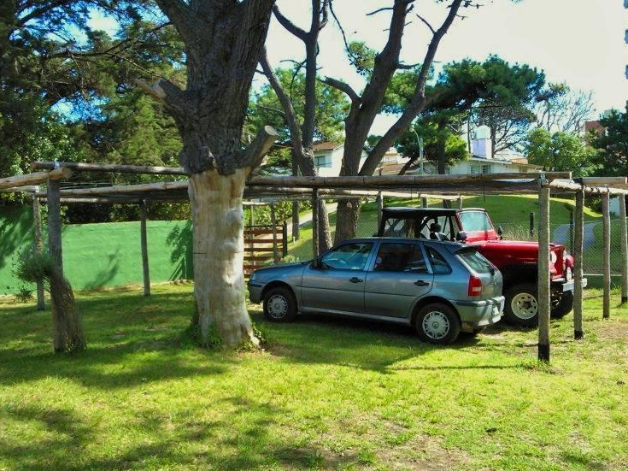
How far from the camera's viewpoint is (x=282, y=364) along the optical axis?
7.58m

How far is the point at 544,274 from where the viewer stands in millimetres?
8072

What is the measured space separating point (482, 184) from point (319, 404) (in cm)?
526

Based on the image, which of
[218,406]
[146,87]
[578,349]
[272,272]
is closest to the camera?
[218,406]

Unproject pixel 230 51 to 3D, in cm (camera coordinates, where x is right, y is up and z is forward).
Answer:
(-106, 233, 803)

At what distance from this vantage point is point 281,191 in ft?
41.6

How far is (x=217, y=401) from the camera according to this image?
6.06 metres

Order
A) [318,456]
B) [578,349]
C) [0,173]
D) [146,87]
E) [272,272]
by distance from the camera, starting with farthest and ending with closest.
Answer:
[0,173] > [272,272] > [578,349] > [146,87] > [318,456]

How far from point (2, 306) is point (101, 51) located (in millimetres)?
11021

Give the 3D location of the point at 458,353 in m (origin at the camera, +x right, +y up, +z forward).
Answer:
(1.97, -1.62, 8.65)

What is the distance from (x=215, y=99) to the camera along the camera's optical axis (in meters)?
7.84

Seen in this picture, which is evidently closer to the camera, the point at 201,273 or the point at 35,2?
the point at 201,273

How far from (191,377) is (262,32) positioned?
425cm

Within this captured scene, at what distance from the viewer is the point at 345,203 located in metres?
14.5

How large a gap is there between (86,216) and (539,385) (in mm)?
17624

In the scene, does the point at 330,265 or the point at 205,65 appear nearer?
the point at 205,65

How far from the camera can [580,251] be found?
9.42 metres

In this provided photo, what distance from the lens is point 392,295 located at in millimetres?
9438

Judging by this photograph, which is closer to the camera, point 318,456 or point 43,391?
point 318,456

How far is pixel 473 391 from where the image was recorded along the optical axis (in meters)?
6.69

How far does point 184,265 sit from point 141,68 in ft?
22.3

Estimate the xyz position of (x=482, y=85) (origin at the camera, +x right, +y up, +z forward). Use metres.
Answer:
(7.75, 6.89, 29.57)

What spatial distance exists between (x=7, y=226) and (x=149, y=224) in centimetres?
398
